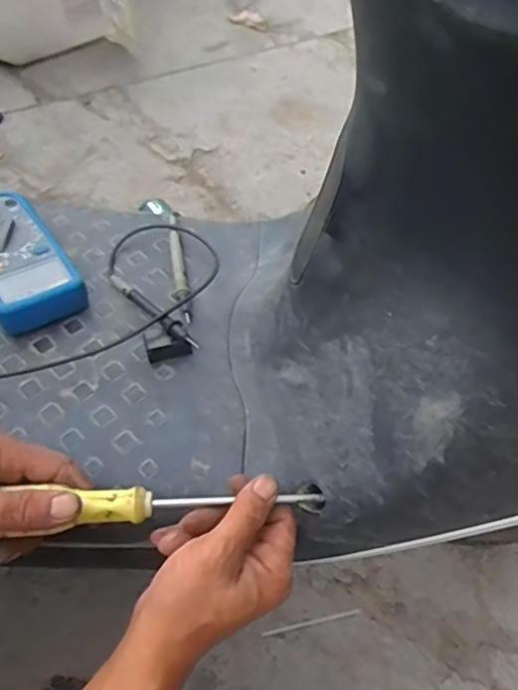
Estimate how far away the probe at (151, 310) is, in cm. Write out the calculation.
Endpoints: (110, 275), (197, 348)
True span ≈ 9.3 cm
Span in the image = √((197 − 110)² + (348 − 275)²) = 114 px
Focal length ≈ 600 px
Depth = focal length × true span / span in the image = 600 × 9.3 / 114 = 48.9 cm
